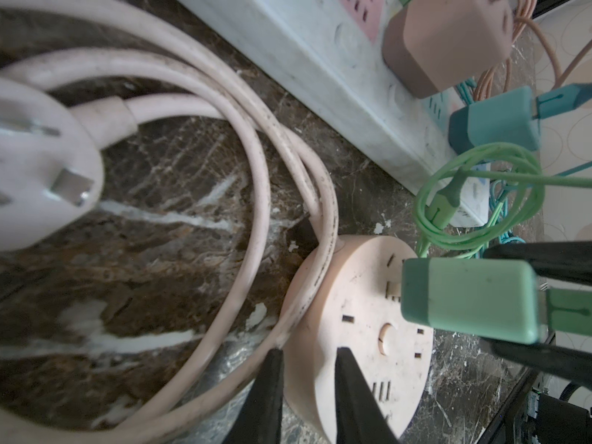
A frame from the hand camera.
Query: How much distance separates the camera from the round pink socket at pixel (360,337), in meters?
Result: about 0.113 meters
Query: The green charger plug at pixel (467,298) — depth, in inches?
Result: about 3.5 inches
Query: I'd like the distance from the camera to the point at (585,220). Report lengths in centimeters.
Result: about 51.9 centimeters
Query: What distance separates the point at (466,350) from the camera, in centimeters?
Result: about 25.1 centimeters
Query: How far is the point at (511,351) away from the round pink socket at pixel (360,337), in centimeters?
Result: about 5.5 centimeters
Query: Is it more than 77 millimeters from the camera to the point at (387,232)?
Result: yes
